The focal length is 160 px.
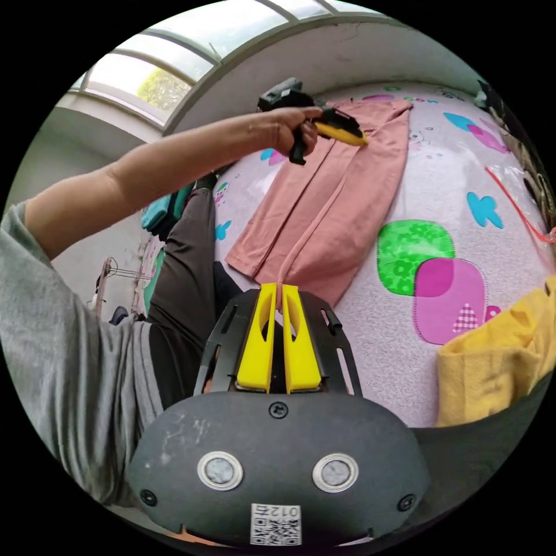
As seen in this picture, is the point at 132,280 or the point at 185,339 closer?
the point at 185,339

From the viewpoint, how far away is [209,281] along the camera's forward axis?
424mm

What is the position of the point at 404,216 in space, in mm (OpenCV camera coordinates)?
(236, -122, 230)

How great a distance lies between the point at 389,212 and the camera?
24.9 centimetres

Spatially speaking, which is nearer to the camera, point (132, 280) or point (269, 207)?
point (269, 207)

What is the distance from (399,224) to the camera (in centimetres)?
23.5

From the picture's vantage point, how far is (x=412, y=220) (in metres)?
0.220

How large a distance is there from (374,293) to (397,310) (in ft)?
0.152

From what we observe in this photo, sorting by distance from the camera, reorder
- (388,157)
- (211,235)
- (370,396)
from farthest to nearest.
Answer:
(211,235), (388,157), (370,396)

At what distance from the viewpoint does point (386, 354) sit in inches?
8.04

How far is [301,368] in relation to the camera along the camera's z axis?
0.062m

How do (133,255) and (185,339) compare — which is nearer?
(185,339)

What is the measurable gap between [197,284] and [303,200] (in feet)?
1.163

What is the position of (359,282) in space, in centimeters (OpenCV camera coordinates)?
(14.2, 0.0, 25.9)

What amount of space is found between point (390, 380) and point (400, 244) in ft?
0.736

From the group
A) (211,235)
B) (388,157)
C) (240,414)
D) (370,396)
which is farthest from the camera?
(211,235)

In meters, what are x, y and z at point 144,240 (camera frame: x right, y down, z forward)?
(-1.629, -0.514, 1.537)

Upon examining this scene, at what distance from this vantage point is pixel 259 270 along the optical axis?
0.392m

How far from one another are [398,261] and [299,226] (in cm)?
22.2

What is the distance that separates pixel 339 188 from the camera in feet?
1.031

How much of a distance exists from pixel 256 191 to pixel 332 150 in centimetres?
28.1

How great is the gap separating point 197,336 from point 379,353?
0.379 metres

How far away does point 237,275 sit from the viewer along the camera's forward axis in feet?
1.428
